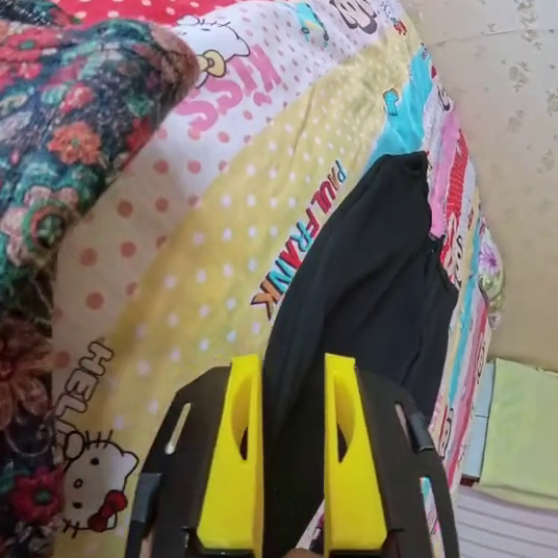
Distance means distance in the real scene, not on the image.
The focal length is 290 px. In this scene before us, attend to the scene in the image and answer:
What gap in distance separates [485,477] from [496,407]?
2.233 ft

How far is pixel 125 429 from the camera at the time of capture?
0.138 meters

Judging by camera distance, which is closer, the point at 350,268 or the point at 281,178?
the point at 281,178

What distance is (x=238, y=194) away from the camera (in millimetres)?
214

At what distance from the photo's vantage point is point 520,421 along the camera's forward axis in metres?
1.812

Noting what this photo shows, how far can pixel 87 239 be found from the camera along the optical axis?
0.138m

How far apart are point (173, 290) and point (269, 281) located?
8.1 centimetres

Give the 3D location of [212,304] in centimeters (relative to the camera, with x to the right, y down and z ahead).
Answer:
(-4.4, 1.6, 19.3)

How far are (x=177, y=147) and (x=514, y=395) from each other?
294.2 centimetres

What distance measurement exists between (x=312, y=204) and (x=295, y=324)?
0.117m

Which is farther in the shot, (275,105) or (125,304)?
(275,105)

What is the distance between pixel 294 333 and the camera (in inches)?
9.08

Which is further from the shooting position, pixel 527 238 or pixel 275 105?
pixel 527 238

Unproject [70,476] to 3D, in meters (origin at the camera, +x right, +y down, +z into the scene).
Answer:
(-0.115, 0.094, 0.107)

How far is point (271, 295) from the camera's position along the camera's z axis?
0.232 m

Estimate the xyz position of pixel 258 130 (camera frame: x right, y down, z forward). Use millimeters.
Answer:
(-17, -123, 233)

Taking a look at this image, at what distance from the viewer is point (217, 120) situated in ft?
0.667

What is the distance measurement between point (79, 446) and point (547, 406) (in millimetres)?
3026

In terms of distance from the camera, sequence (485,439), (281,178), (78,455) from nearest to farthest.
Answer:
(78,455) < (281,178) < (485,439)

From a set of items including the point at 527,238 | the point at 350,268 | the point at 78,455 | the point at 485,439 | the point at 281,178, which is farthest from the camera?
the point at 485,439

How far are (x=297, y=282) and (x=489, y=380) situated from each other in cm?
275.6

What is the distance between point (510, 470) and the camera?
1699mm

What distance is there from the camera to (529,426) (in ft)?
5.704
